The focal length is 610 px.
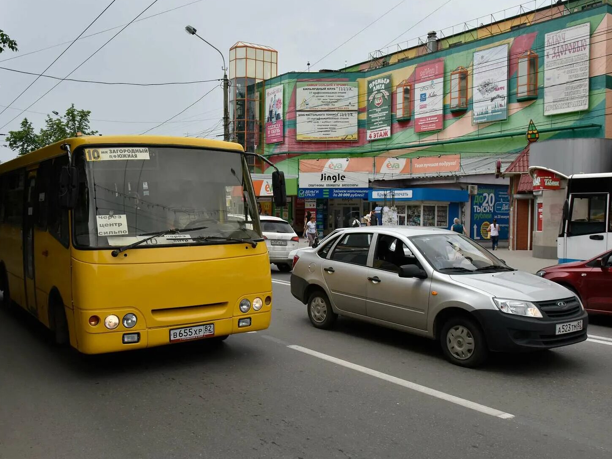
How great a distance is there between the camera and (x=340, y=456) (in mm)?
4476

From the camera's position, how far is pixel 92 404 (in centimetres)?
556

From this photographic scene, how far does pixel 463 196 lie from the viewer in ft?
116

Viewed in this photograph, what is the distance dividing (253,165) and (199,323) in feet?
146

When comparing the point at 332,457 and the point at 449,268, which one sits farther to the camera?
the point at 449,268

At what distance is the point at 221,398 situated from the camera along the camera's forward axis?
19.0ft

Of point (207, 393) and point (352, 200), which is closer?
point (207, 393)

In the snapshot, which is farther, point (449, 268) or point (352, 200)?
point (352, 200)

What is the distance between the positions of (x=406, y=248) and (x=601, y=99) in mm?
28956

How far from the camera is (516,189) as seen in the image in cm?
3109

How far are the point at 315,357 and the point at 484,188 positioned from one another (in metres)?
31.6

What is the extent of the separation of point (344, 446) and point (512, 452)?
1243mm

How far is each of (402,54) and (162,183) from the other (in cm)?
5047

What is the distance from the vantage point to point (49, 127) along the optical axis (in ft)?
145

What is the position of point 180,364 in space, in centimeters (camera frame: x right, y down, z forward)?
(-146, 156, 694)

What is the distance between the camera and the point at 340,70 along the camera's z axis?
55903 millimetres

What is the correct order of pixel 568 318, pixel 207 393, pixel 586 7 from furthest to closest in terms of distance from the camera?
1. pixel 586 7
2. pixel 568 318
3. pixel 207 393

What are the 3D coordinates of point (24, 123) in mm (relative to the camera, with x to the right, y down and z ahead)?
(-21001, -7910, 43902)

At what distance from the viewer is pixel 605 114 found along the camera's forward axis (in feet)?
106

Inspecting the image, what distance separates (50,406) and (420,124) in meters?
39.7

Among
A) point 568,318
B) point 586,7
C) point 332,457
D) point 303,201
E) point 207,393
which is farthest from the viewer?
point 303,201

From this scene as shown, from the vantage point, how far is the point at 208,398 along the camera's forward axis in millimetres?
5772

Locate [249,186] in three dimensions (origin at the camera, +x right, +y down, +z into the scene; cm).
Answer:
(-68, -51, 728)
